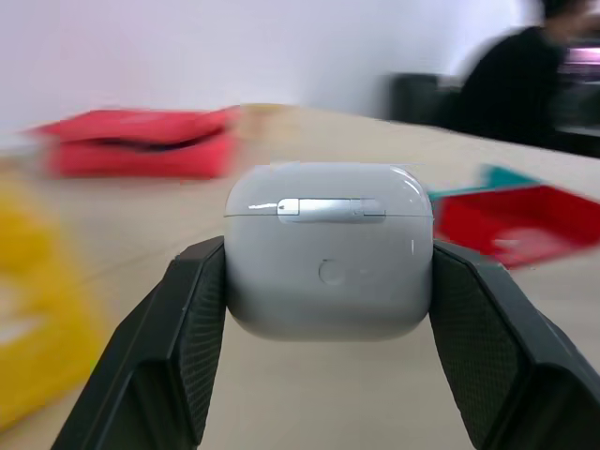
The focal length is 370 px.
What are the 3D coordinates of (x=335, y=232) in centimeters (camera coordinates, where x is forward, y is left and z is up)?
(8.6, -0.8, -0.2)

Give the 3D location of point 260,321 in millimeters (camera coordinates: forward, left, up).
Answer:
(88, 9, -23)

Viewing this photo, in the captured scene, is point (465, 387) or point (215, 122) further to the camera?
point (215, 122)

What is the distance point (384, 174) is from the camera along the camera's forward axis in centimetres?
8.8

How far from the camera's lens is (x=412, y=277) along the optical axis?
0.279 feet

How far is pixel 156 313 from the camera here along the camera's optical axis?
0.064 metres

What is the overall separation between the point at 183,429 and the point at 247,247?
0.127 ft

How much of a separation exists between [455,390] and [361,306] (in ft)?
0.087

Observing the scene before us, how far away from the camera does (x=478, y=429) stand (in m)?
0.068

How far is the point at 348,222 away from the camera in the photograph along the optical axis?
86mm

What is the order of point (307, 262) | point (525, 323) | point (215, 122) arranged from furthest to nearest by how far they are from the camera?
1. point (215, 122)
2. point (307, 262)
3. point (525, 323)

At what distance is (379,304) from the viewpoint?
85 millimetres

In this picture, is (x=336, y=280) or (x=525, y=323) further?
(x=336, y=280)

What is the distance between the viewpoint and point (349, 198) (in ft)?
0.280

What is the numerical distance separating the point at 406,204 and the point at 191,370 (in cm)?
5.7

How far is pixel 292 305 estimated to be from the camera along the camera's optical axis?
0.086 meters

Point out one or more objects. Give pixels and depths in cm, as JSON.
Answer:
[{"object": "white case", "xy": [328, 247], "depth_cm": 8.5}]
